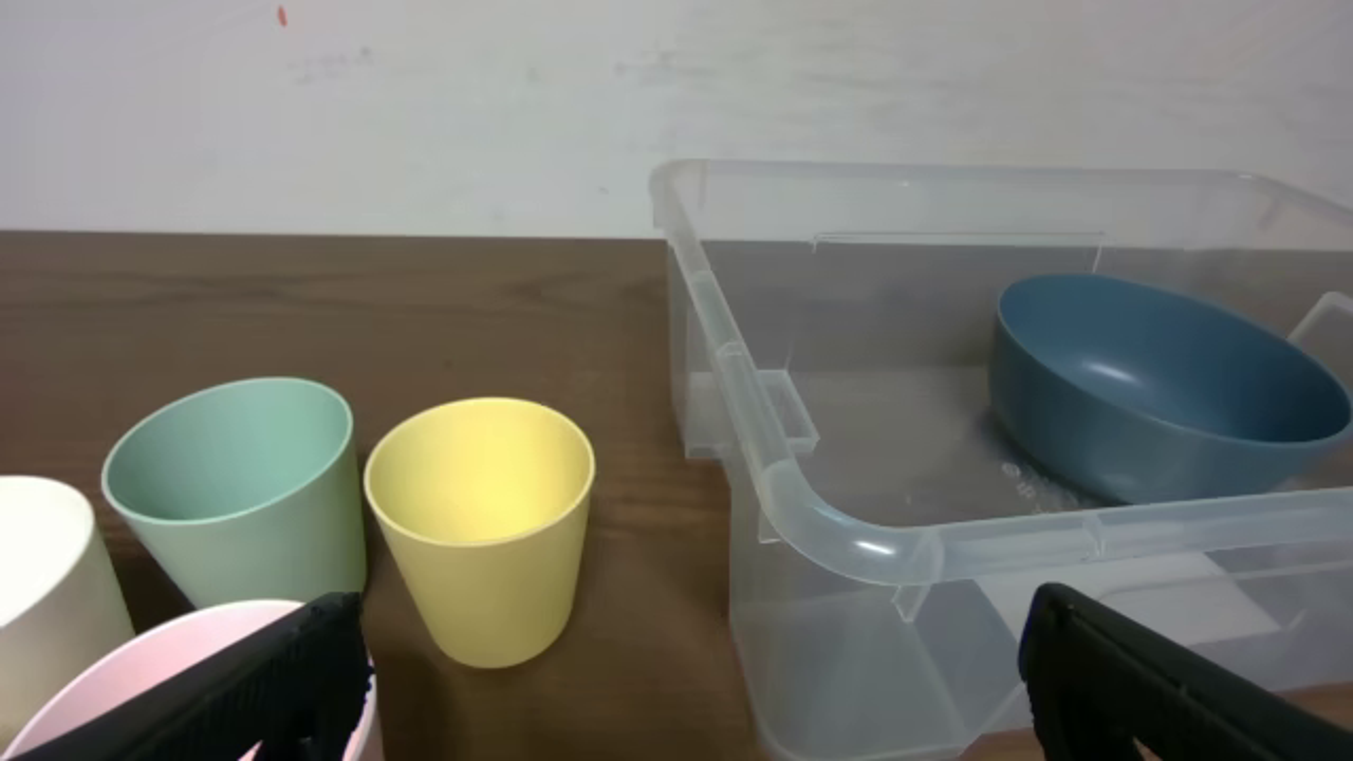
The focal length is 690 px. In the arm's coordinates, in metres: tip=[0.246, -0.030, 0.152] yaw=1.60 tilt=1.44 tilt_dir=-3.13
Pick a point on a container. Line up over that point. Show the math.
Container: pixel (848, 527)
Spot straight below the gripper: below the picture
Error right in the picture ≈ 0.043 m
Error up in the picture ≈ 0.052 m
Picture right, in the arm's axes = (cos(yaw), sin(yaw)) = (cos(1.60), sin(1.60)) = (-0.029, 1.000)
Picture up, in the arm's axes = (-sin(yaw), cos(yaw)) = (-1.000, -0.029)
Move = error right · picture right + error up · picture up = 0.043 · (-0.029, 1.000) + 0.052 · (-1.000, -0.029) = (-0.053, 0.041) m
Goal = tip + move = (0.246, -0.030) + (-0.053, 0.041) = (0.193, 0.011) m
Length of the move = √((-0.053)² + 0.041²) = 0.067 m
Lined up already (within 0.02 m)? 0.067 ≥ 0.02, so no
